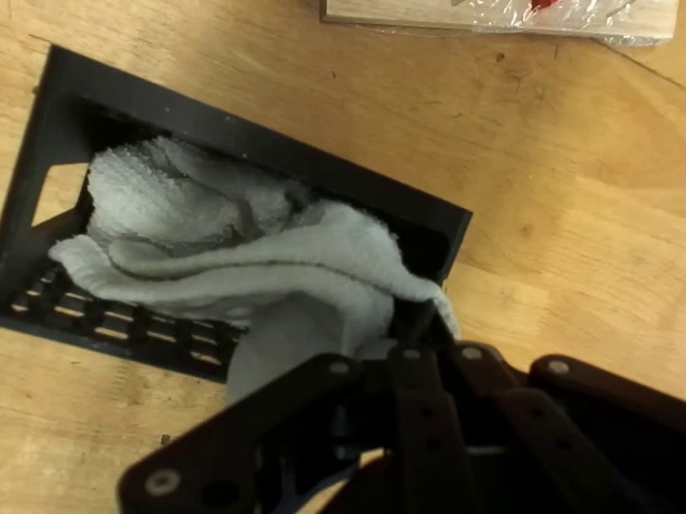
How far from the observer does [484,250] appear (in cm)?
33.3

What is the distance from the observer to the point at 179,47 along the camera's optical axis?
26.1 cm

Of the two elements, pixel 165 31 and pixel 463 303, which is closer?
pixel 165 31

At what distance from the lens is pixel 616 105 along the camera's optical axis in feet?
1.112

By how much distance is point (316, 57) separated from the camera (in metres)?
0.282

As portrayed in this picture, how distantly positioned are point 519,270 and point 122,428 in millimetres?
260

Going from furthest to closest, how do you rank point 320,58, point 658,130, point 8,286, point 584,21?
point 658,130 > point 584,21 > point 320,58 > point 8,286

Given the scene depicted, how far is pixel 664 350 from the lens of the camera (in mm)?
390

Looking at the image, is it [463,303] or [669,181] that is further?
[669,181]

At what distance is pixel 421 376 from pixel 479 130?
0.765 ft

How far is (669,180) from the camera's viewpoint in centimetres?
36.1

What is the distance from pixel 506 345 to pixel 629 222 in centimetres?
11.7

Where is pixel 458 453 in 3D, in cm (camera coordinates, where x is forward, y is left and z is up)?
(8.7, -1.9, -3.2)

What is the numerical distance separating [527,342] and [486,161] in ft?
0.410

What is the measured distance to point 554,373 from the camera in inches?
4.73

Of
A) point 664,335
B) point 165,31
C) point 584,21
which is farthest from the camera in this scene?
point 664,335

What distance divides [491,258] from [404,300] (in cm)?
18.9

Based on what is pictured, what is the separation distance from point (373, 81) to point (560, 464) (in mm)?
246

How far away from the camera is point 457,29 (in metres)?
0.290

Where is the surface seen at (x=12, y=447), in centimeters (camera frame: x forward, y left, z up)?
(27.5, 17.9, -10.4)

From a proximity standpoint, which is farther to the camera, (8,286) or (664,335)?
(664,335)

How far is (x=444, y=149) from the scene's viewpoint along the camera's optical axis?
1.026 ft

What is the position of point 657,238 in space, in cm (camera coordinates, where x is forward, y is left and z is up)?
(36.8, -21.3, 1.3)
